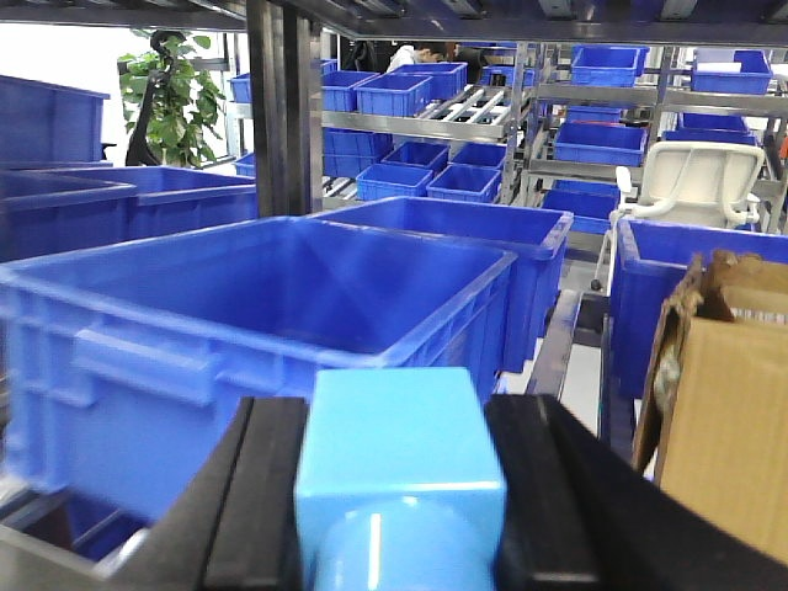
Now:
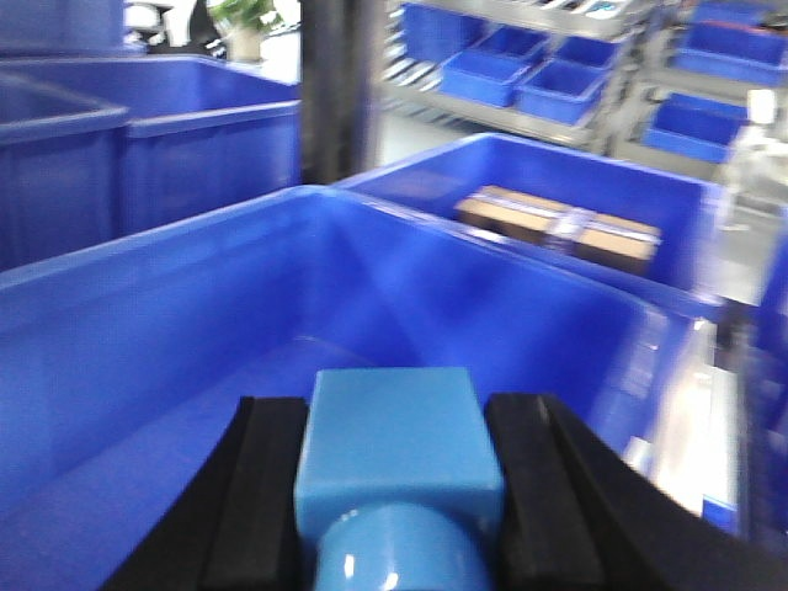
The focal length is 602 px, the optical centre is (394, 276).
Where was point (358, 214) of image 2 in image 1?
[319, 230]
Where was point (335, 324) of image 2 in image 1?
[307, 317]
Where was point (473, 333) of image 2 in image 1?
[407, 299]
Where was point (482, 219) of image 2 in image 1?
hidden
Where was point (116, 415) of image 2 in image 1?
hidden
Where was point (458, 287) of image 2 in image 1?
[393, 268]
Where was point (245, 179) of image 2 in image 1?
hidden
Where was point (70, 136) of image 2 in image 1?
[99, 202]
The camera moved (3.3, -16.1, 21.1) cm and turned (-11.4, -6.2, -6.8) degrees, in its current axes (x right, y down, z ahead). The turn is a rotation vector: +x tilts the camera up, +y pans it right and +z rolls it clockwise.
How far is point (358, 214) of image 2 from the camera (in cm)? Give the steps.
In image 1: (319, 230)
Lens distortion: small
Without the rotation = (319, 230) rotated by (11.4, 6.2, 6.8) degrees = (396, 102)
Disparity in y = 102 - 214 = -112 px
Pixels from centre = 102 - 276 = -174 px
Depth = (focal length · move down - pixels from centre · move ahead) / disparity = (602 · (-16.1) - (-174) · 21.1) / (-112) = (-9692.2 - (-3671.4)) / (-112) = -6020.8 / (-112) = 53.8 cm
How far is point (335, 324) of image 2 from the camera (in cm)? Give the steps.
In image 1: (307, 317)
Lens distortion: small
Without the rotation = (307, 317) rotated by (11.4, 6.2, 6.8) degrees = (375, 190)
Disparity in y = 190 - 324 = -134 px
Pixels from centre = 190 - 276 = -86 px
Depth = (focal length · move down - pixels from centre · move ahead) / disparity = (602 · (-16.1) - (-86) · 21.1) / (-134) = (-9692.2 - (-1814.6)) / (-134) = -7877.6 / (-134) = 58.8 cm
